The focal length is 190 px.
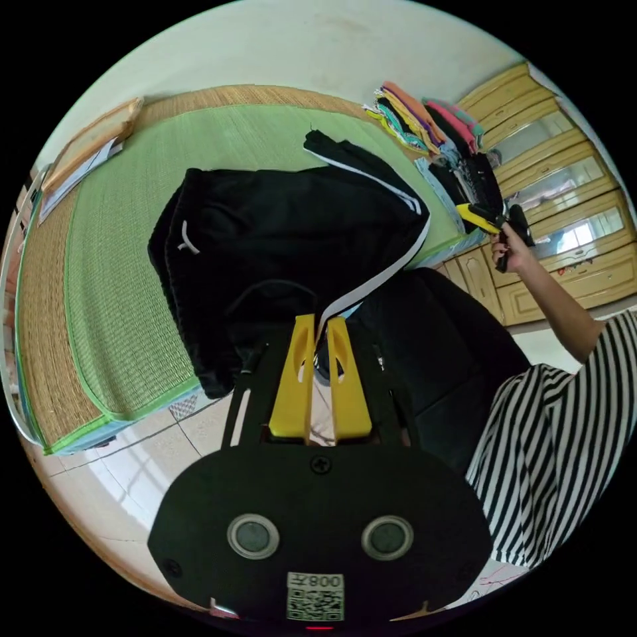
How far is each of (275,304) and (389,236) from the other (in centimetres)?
31.4

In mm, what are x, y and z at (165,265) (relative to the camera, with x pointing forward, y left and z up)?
(204, 224, 84)

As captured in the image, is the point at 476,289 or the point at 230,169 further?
the point at 476,289

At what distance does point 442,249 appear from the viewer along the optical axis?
0.540 metres

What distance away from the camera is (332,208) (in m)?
0.354

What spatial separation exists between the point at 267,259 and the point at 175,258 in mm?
144

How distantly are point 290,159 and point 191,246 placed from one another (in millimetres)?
348

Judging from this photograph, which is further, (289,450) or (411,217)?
(411,217)

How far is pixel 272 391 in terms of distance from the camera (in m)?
0.075

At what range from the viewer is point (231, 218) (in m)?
0.269

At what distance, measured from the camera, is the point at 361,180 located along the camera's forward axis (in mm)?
402

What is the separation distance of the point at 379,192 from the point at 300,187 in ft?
0.717

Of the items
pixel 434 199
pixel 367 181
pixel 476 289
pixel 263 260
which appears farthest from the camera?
pixel 476 289

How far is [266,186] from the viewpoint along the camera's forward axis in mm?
304

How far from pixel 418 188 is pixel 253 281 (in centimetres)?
75.9

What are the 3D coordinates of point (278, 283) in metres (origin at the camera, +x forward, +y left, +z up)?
(0.284, 0.068, 0.065)

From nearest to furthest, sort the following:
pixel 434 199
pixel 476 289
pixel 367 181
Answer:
pixel 367 181 → pixel 434 199 → pixel 476 289

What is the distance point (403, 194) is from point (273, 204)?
378 mm

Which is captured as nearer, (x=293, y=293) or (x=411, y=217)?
(x=293, y=293)

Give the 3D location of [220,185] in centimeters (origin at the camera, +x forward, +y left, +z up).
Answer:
(26.8, 19.5, 26.7)

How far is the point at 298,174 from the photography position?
1.110 ft

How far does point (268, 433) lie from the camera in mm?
63

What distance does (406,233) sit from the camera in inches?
16.39
